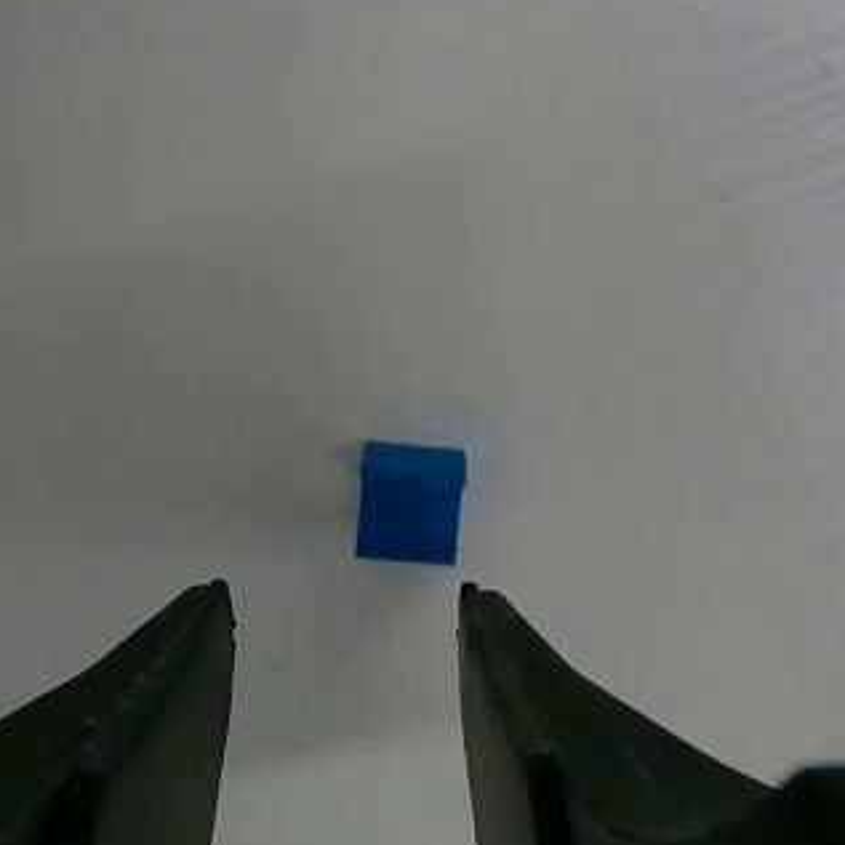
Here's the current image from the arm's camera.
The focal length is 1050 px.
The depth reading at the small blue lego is 16 cm.
